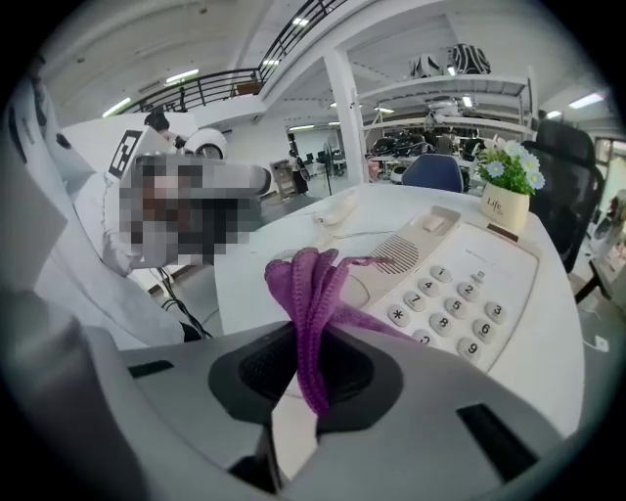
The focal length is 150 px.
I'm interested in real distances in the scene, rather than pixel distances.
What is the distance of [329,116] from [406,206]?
6082mm

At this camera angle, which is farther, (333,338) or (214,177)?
(214,177)

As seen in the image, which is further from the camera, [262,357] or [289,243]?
[289,243]

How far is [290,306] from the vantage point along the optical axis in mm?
100

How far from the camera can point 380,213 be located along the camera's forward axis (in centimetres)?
34.7

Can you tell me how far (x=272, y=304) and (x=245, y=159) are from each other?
511.4 cm

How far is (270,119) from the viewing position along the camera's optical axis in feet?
12.128

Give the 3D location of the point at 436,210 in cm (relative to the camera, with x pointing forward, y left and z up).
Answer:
(16.5, -17.3, 5.2)

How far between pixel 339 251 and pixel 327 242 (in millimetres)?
40

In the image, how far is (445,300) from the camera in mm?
94

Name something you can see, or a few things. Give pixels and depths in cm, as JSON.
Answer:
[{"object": "purple knitted cloth", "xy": [311, 294], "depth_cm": 9.8}]

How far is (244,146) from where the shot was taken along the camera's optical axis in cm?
375.2

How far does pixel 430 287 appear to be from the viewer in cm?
10.5

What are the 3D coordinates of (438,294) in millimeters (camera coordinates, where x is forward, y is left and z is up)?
(99, -108, -39)

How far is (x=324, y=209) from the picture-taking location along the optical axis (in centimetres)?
46.9

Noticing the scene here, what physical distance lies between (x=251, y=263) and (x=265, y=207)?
13.037 ft

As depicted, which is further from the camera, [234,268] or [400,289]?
[234,268]

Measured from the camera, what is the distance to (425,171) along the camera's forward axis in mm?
812
